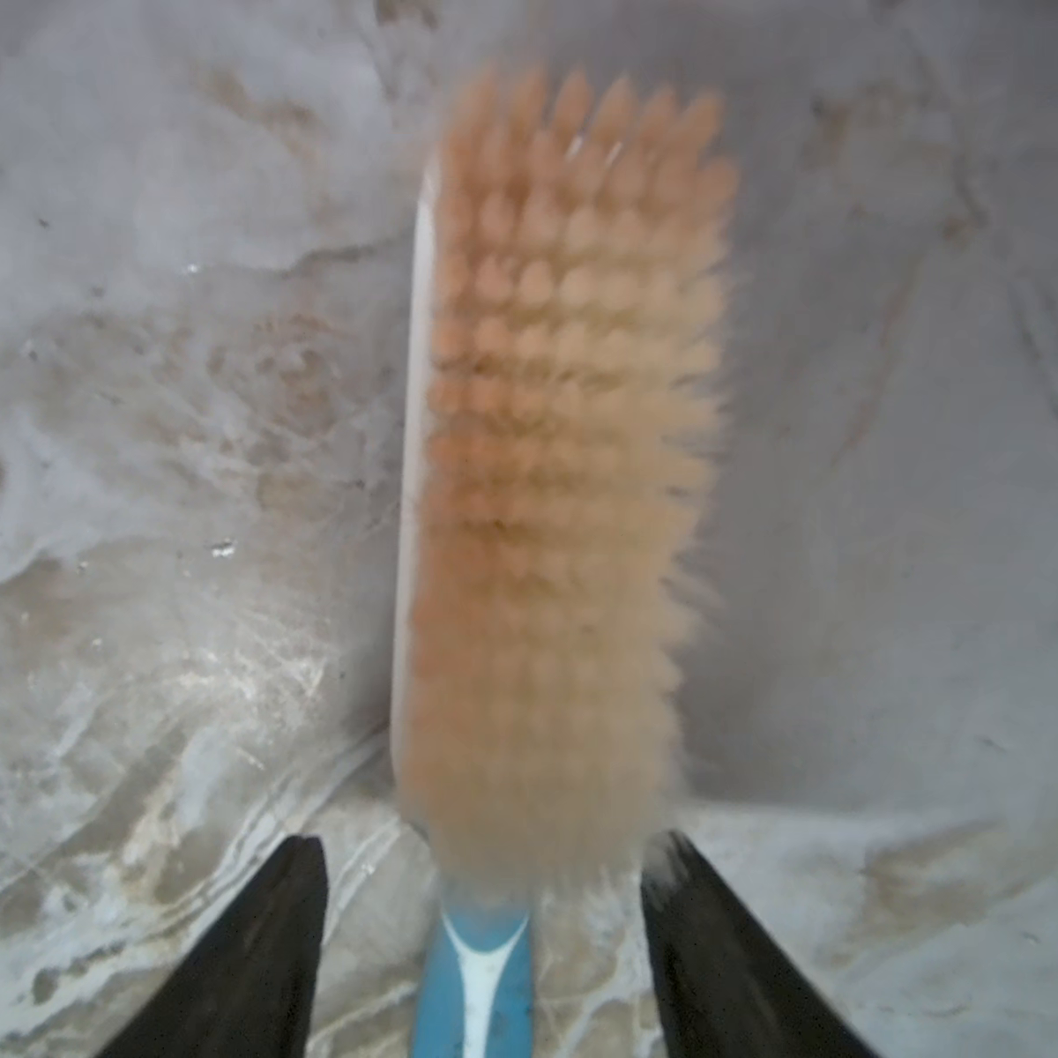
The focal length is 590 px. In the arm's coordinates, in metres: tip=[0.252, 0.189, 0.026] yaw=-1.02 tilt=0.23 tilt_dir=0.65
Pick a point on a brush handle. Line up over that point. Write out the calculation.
Brush handle: pixel (478, 975)
Going straight down, the gripper lands at: (492, 802)
Error right in the picture: about -0.003 m
Error up in the picture: about -0.033 m
Picture right, in the arm's axes = (cos(yaw), sin(yaw)) = (cos(-1.02), sin(-1.02)) = (0.523, -0.852)
Picture up, in the arm's axes = (-sin(yaw), cos(yaw)) = (0.852, 0.523)
Move = error right * picture right + error up * picture up = -0.003 * (0.523, -0.852) + (-0.033) * (0.852, 0.523) = (-0.030, -0.015) m
Target = tip + move = (0.252, 0.189) + (-0.030, -0.015) = (0.222, 0.174) m
Length of the move = sqrt((-0.030)^2 + (-0.015)^2) = 0.034 m
Lined up already (within 0.02 m)? 0.034 >= 0.02, so no
